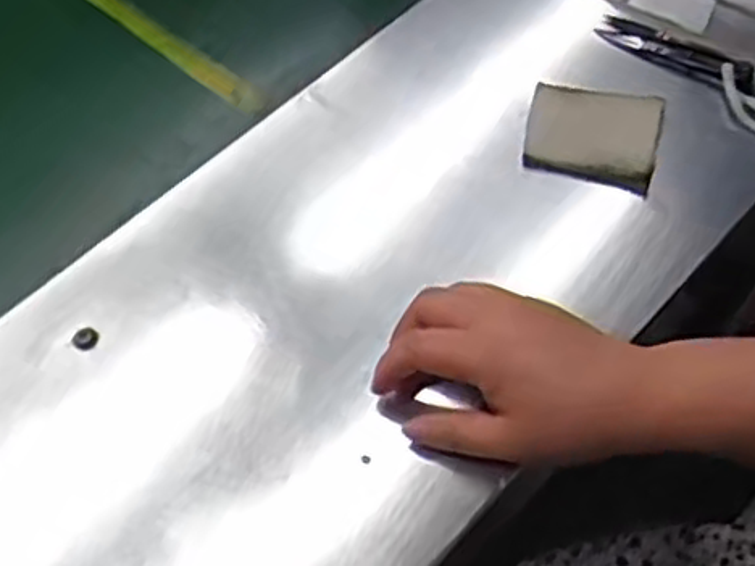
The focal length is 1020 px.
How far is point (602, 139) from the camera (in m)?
0.58
